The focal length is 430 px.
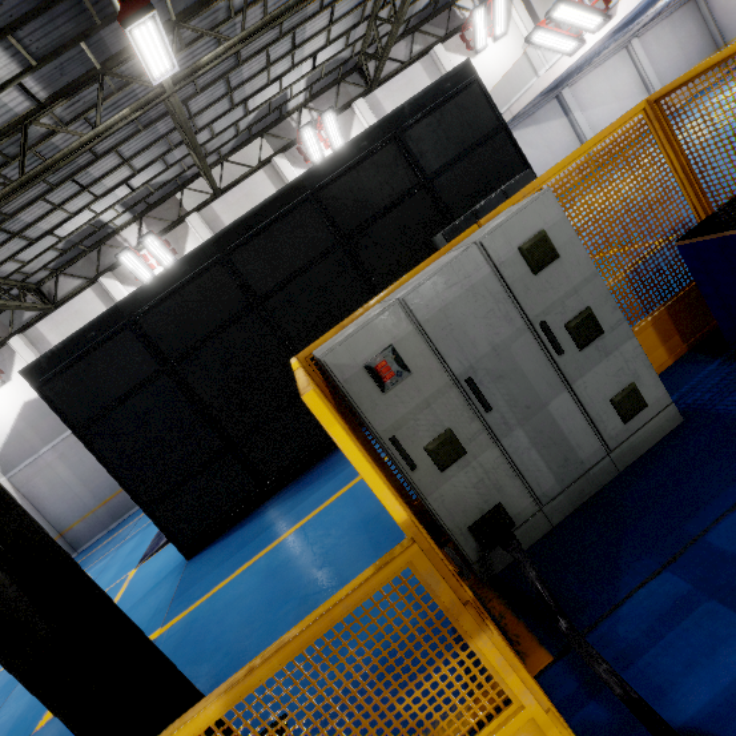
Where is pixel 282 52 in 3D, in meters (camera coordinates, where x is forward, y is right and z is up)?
(12.94, -2.61, 9.64)

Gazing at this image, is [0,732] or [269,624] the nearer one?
[269,624]

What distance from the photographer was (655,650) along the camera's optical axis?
232 centimetres

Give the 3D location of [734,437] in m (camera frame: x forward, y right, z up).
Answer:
(3.17, 2.62, -0.50)

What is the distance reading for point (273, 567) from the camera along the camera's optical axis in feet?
18.6

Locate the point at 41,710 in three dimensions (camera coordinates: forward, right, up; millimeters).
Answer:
(6247, -4940, -5181)

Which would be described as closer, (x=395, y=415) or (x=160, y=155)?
(x=395, y=415)

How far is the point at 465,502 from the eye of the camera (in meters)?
3.23

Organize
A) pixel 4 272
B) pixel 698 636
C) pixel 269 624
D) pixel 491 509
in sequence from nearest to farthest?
pixel 698 636
pixel 491 509
pixel 269 624
pixel 4 272

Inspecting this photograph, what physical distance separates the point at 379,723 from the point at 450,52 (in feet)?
72.0

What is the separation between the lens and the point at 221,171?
16.5m

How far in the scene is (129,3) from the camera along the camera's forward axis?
256 inches

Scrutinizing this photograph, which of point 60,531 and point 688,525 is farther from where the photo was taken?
point 60,531

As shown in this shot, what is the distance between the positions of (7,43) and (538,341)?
10.1 m

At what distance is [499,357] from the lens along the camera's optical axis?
10.4 ft

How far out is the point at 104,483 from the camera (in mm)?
16629

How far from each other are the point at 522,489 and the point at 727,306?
2196 millimetres

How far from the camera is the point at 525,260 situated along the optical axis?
10.3 feet

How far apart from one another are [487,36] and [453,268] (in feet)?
67.2

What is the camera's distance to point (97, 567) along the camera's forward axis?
40.3 feet

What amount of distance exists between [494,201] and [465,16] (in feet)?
50.5

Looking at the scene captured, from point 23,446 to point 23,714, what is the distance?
40.9ft

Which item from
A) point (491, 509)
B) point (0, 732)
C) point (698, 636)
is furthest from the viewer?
point (0, 732)
